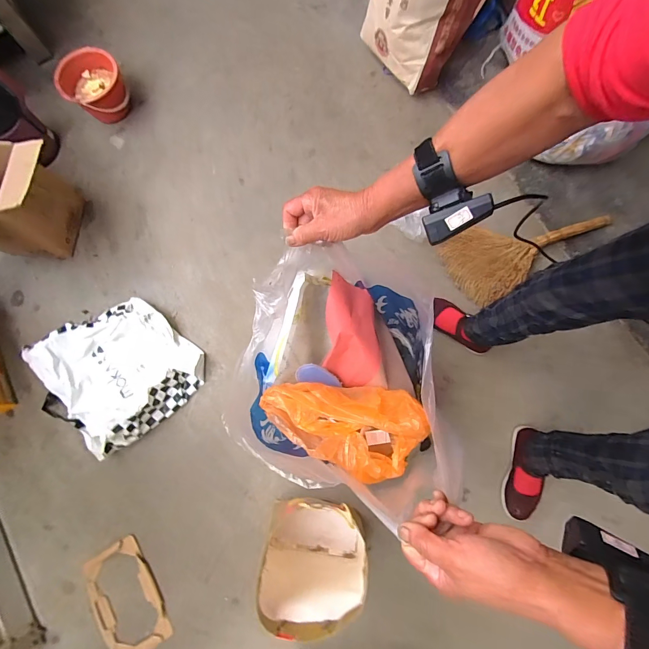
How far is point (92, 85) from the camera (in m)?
1.046
